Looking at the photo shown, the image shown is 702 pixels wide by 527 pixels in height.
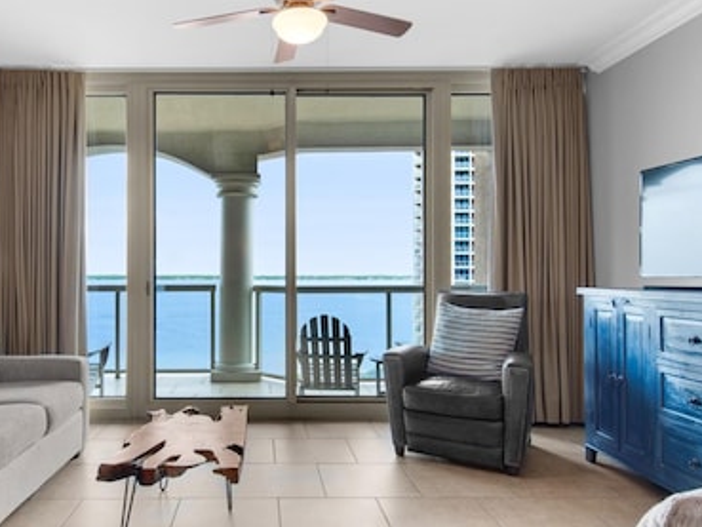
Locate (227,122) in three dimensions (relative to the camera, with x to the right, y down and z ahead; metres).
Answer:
(-0.99, -1.12, 4.73)

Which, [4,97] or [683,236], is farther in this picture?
[4,97]

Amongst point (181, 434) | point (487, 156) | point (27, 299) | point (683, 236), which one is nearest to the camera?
point (181, 434)

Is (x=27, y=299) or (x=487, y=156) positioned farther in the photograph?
(x=487, y=156)

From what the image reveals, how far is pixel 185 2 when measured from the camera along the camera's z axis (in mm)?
3385

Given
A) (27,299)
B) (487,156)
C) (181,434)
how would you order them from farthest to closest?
(487,156) → (27,299) → (181,434)

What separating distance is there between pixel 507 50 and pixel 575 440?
272 cm

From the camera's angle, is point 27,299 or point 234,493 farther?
point 27,299

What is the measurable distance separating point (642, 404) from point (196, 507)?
2340 millimetres

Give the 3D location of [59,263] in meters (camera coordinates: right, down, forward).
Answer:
(-2.16, 0.00, 4.23)

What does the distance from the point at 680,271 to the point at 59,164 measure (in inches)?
158

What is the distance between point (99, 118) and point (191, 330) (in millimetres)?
1820

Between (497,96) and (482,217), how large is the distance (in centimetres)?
91

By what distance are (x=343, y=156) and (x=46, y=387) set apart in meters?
2.77

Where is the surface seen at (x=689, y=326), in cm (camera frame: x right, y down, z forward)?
(154, 29, 311)

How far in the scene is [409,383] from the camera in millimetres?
3870

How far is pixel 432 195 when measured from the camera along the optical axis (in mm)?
4831

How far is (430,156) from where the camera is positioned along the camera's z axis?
485 centimetres

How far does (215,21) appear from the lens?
287 centimetres

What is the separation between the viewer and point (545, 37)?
4.28 m

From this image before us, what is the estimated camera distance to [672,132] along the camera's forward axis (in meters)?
4.05

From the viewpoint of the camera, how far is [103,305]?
4.51 metres

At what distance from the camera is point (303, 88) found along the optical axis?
4.70 meters
